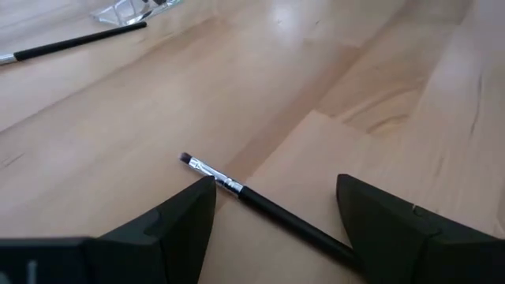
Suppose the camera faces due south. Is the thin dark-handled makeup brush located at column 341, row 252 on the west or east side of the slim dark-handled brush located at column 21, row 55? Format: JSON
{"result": "west"}
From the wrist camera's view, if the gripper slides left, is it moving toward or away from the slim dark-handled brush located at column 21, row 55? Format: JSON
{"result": "toward"}
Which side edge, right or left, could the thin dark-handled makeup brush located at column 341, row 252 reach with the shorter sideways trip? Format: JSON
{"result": "right"}
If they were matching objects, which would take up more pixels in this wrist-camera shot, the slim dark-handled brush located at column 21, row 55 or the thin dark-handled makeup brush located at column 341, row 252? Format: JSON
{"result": "the thin dark-handled makeup brush"}
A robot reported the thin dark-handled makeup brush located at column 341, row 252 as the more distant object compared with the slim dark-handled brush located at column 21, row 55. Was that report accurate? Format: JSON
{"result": "no"}
